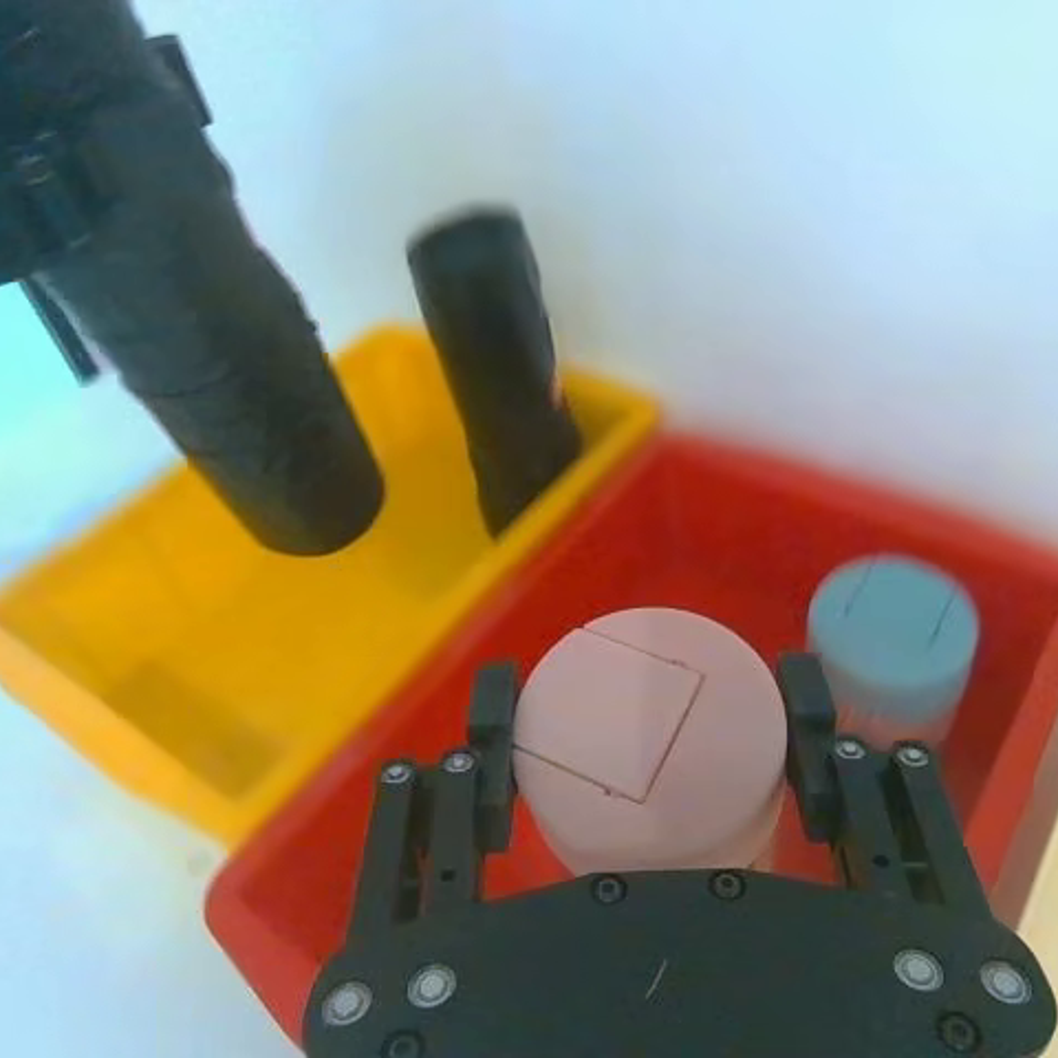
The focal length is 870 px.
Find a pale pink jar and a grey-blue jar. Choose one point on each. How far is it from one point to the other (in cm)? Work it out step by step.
Pale pink jar: pixel (642, 739), depth ≈ 14.2 cm
Grey-blue jar: pixel (893, 627), depth ≈ 25.9 cm
Offset across the image ≈ 7.9 cm
Depth offset = 25.9 - 14.2 = 11.7 cm
Distance = √(offset across the image² + depth offset²) = √(7.9² + 11.7²) = 14.1 cm
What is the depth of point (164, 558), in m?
0.385
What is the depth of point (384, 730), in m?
0.272
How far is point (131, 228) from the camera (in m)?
0.167
